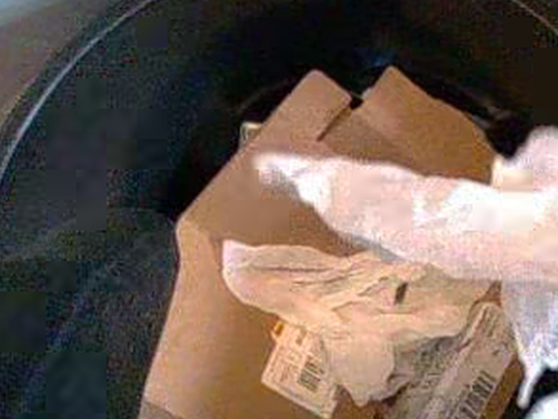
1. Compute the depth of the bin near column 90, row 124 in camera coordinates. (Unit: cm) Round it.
34 centimeters
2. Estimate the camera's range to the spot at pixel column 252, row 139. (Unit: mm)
364 millimeters
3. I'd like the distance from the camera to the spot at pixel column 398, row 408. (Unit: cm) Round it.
35 centimeters
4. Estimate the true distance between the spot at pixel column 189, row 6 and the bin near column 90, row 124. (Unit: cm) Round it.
7 centimeters
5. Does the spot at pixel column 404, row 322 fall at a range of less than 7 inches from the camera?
nope
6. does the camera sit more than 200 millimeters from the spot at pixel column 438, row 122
yep
